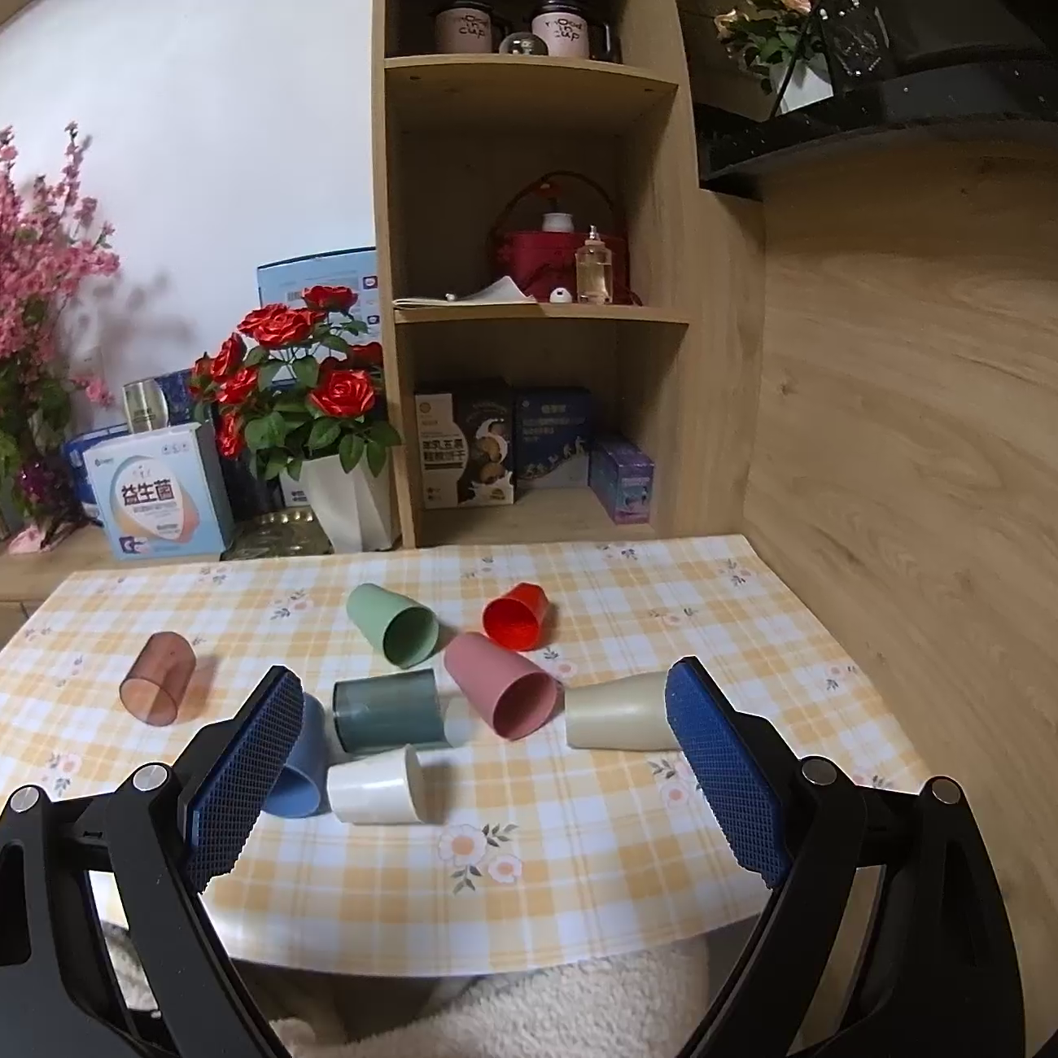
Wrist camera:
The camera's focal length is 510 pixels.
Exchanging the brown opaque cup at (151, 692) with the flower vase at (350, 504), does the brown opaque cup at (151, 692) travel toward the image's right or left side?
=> Right.
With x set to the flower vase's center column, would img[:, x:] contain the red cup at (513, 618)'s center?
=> Yes.
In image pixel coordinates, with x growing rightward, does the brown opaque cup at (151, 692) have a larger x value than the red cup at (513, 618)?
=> No.
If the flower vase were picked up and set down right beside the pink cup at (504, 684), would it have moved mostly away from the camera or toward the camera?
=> Toward the camera.
